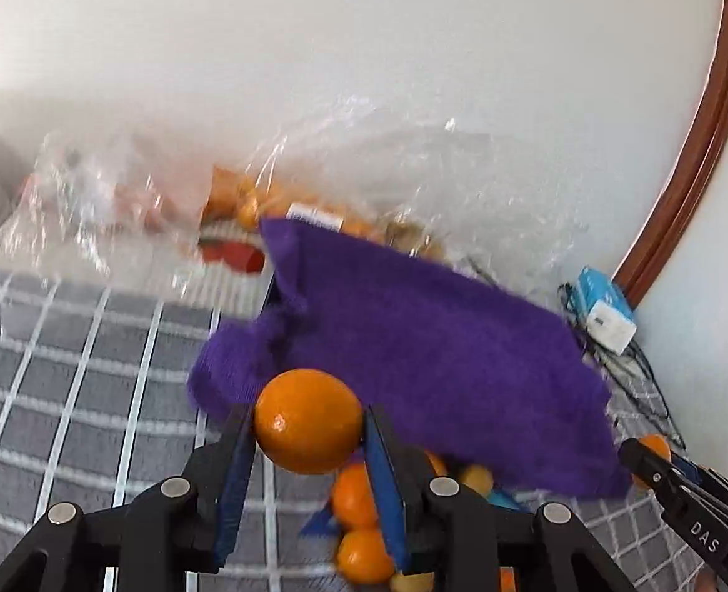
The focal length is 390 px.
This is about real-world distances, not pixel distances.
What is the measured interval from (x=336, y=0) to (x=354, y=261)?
0.302 metres

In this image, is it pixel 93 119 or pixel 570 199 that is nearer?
pixel 93 119

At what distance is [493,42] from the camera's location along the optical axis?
15.40 inches

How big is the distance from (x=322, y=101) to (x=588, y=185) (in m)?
0.435

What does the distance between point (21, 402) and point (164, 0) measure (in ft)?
1.401

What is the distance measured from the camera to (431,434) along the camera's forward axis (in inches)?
8.73

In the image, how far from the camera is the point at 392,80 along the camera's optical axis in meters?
0.408

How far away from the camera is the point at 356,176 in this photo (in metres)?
0.419

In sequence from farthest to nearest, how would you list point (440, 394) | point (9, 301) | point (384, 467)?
point (440, 394) → point (9, 301) → point (384, 467)

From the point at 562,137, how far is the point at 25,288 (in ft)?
2.125

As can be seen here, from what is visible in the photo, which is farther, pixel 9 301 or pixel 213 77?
pixel 213 77

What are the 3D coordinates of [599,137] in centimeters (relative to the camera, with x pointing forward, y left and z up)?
(48.7, -37.9, 24.9)

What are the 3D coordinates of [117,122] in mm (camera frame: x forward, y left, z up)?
(363, 290, 219)

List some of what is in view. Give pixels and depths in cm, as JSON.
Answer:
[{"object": "purple towel", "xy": [427, 358], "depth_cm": 32.2}]

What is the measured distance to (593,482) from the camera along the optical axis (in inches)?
10.11

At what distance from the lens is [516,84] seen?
1.402 ft

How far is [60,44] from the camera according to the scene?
279 mm

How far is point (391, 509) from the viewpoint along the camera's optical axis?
0.254ft
